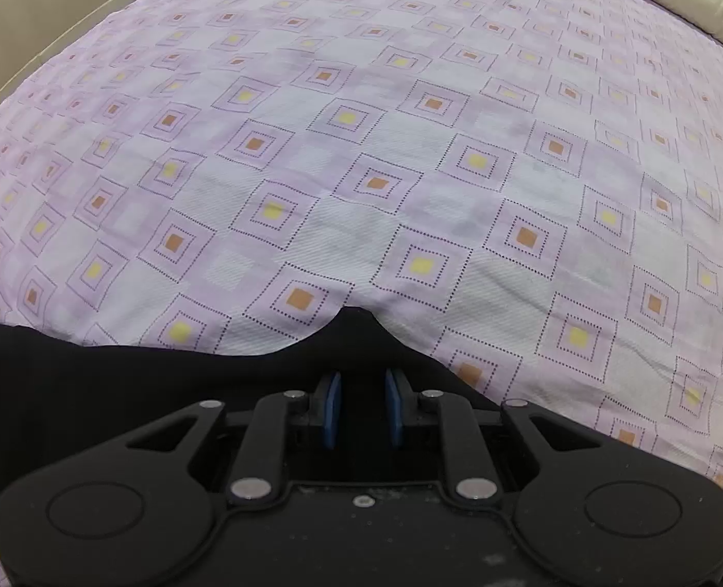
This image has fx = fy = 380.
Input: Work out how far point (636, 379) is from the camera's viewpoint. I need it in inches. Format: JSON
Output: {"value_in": 5.8}
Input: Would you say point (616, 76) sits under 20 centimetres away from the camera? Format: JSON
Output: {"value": false}
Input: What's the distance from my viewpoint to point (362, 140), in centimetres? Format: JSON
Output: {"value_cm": 21.5}
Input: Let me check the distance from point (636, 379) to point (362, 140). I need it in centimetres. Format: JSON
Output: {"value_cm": 19.9}
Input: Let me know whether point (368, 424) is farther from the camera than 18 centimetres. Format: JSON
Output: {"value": false}
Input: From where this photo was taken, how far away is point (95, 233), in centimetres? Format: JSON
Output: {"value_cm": 20.1}
